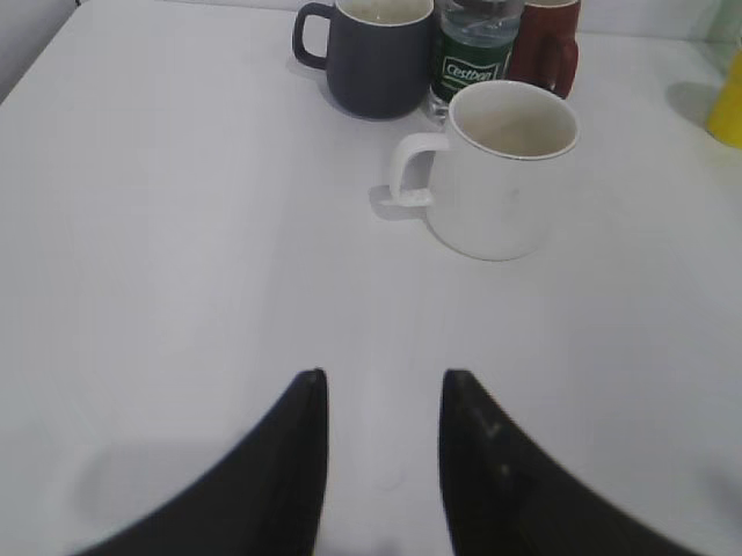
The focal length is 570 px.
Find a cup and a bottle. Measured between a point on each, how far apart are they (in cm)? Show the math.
Cup: at (508, 136), depth ≈ 39.7 cm
Bottle: at (478, 29), depth ≈ 41.7 cm
Difference in the image plane ≈ 8.3 cm
Depth difference = 41.7 - 39.7 = 2.0 cm
Straight-line distance = √(difference in the image plane² + depth difference²) = √(8.3² + 2.0²) = 8.5 cm
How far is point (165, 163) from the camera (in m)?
0.432
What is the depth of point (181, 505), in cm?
7.1
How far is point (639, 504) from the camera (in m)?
0.284
